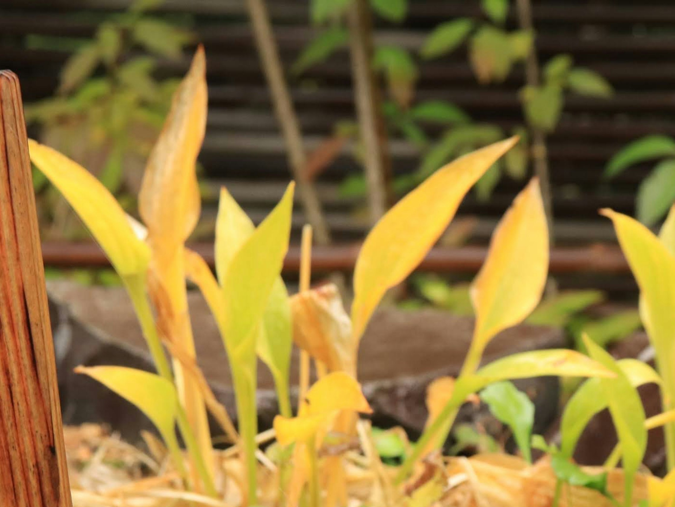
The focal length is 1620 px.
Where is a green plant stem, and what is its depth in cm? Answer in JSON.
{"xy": [247, 430], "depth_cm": 97.7}
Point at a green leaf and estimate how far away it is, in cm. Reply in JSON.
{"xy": [622, 411], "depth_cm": 94.2}
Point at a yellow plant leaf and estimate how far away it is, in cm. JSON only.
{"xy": [176, 171], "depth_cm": 96.1}
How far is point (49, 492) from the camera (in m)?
0.754
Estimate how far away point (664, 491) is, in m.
0.915
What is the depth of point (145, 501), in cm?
103.9
